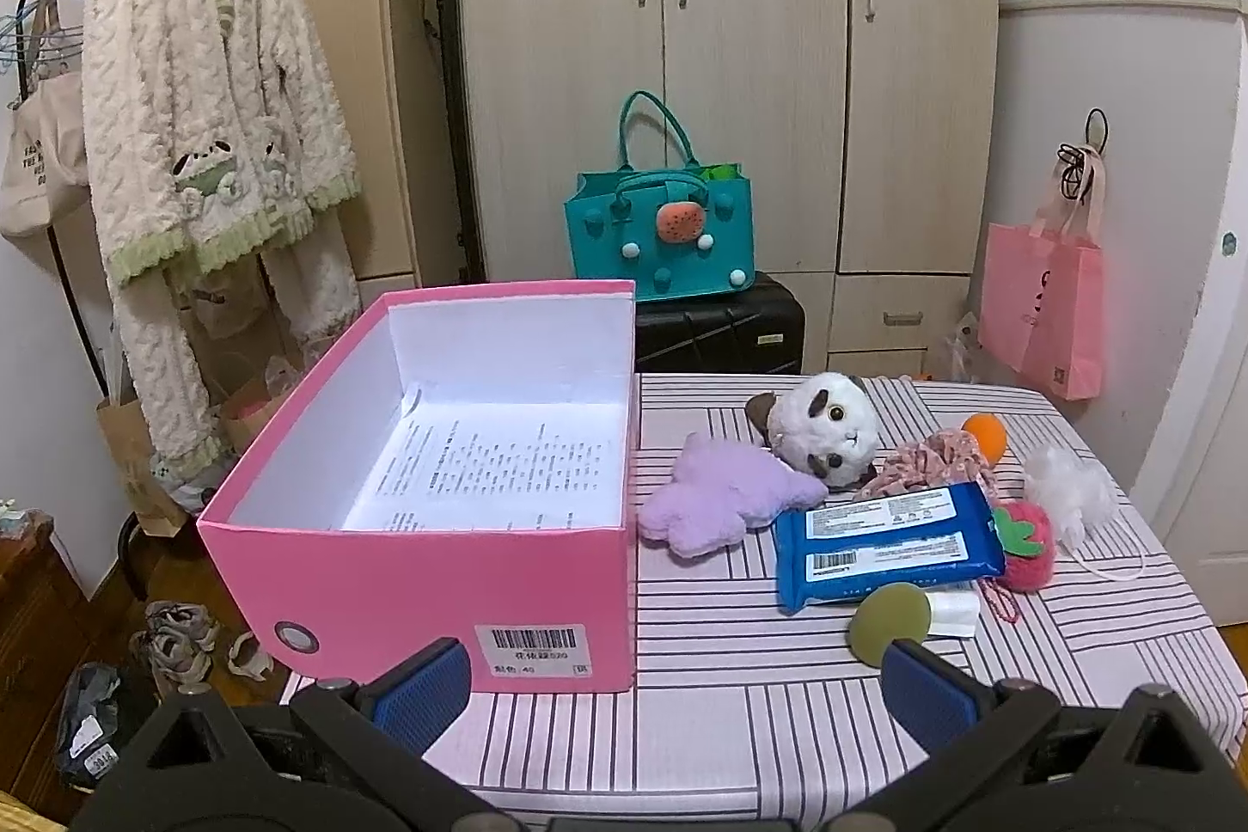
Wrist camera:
Let me know whether the panda plush exceeds 4.8 inches in width. nope
The teal bag at x=663, y=229 is how far from the pink bag at x=1041, y=276? Answer in a sentence. The distance is about 25.7 inches.
